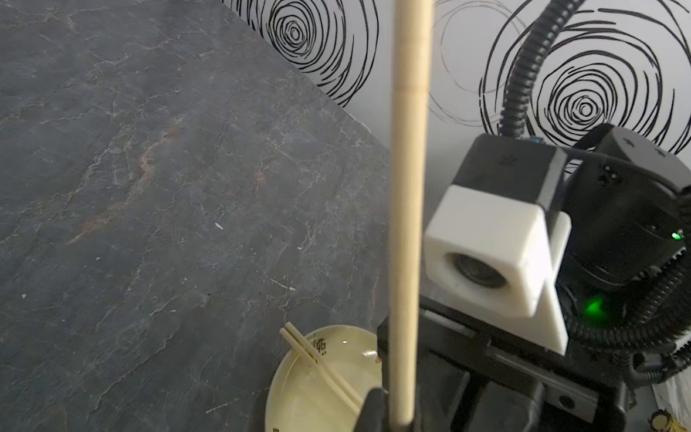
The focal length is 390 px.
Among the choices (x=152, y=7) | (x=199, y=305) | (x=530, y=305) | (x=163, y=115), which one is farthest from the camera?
(x=152, y=7)

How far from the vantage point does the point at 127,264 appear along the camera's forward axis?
1.096 ft

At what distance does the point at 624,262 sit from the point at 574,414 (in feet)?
0.236

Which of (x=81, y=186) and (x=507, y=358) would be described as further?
(x=81, y=186)

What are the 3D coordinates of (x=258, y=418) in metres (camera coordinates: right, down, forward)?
(-0.060, 0.137, 0.314)

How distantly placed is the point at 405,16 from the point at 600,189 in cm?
16.6

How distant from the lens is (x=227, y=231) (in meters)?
0.396

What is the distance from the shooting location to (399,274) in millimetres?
67

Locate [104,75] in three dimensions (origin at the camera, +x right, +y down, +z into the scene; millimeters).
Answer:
(-249, -141, 440)

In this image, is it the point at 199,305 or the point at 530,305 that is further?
the point at 199,305

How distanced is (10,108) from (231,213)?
7.59 inches

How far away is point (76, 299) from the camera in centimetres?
30.4

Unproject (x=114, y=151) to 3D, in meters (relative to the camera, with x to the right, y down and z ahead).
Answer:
(-0.208, -0.058, 0.389)

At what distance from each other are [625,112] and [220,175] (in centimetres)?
55.9

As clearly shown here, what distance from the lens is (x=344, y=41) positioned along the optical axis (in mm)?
660

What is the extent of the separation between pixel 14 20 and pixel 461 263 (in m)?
0.512

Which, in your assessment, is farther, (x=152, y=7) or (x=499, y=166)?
(x=152, y=7)

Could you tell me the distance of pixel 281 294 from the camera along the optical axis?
1.260 ft

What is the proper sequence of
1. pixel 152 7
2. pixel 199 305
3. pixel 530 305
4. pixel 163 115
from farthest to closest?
pixel 152 7 > pixel 163 115 > pixel 199 305 > pixel 530 305

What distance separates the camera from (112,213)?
353 millimetres

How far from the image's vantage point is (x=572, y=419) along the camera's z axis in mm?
150

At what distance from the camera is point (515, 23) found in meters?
0.532

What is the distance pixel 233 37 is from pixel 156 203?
340 mm
